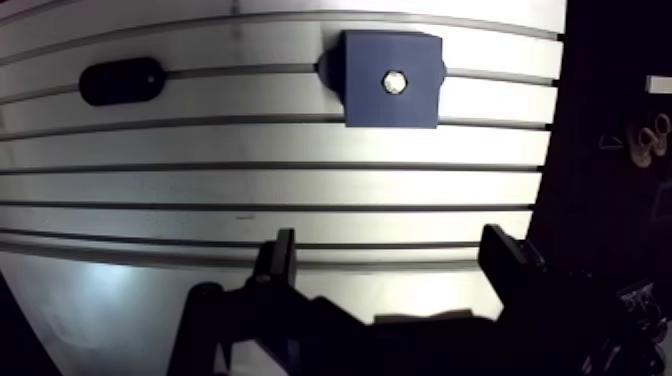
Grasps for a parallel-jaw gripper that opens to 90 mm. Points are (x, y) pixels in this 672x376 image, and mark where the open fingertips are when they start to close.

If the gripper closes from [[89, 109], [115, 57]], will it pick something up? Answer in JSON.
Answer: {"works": false, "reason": "slips"}

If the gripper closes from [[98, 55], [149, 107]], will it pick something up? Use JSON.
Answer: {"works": false, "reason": "slips"}

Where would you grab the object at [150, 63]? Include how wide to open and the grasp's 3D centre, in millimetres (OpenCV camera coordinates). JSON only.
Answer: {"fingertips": [[118, 51], [125, 109]], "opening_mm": 63, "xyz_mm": [-206, -115, 346]}

